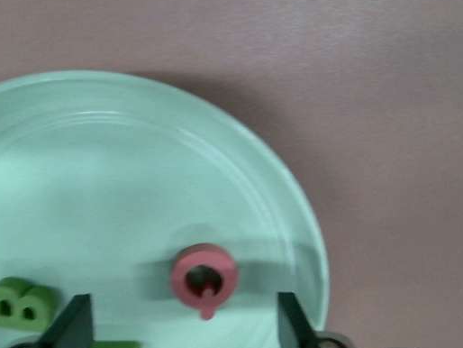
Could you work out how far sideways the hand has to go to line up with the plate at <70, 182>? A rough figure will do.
Just about 5 centimetres to the left.
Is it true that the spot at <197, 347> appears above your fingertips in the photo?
No.
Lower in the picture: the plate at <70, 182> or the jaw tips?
The jaw tips are lower in the picture.
